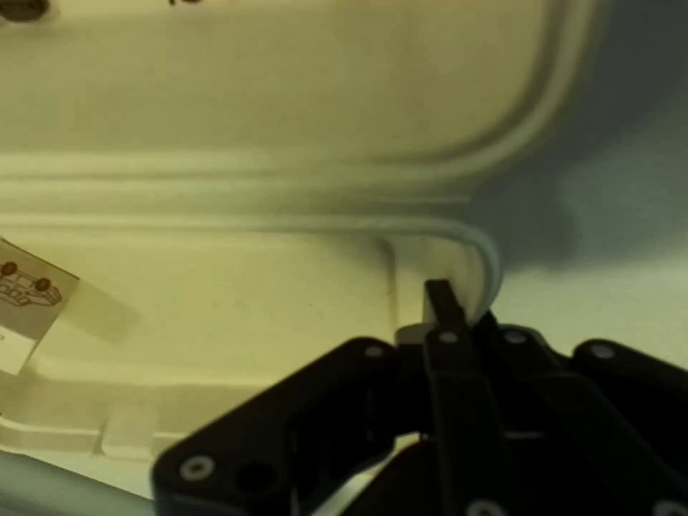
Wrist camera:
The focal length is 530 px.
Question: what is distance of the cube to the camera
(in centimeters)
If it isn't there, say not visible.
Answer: Around 19.2 centimetres.

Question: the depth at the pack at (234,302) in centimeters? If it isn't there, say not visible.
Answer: Estimated at 20.8 centimetres.

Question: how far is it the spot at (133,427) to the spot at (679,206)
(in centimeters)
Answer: 22.6 centimetres or so.

